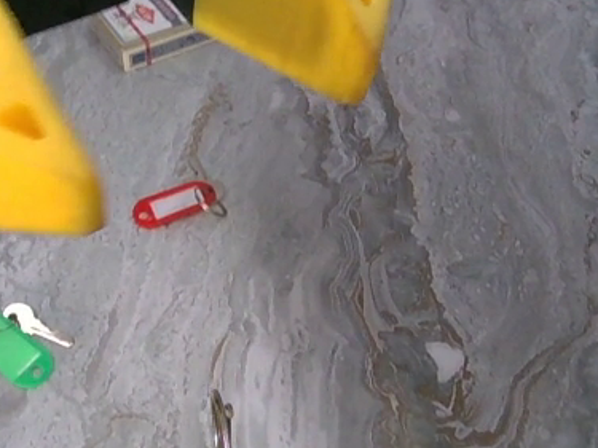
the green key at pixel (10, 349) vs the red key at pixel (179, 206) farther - The red key
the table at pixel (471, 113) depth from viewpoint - 433 mm
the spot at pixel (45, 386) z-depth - 280 mm
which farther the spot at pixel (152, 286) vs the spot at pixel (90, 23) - The spot at pixel (90, 23)
